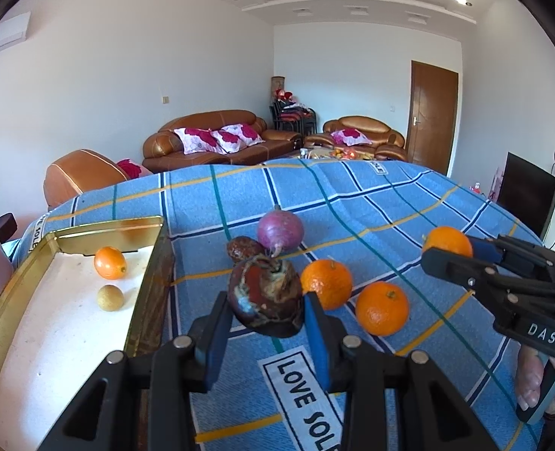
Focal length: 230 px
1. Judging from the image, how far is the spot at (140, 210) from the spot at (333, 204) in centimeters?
28.2 cm
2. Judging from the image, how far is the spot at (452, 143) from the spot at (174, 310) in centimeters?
457.2 cm
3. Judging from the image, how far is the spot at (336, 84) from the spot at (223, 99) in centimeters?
202.2 cm
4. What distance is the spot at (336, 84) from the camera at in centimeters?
349.5 cm
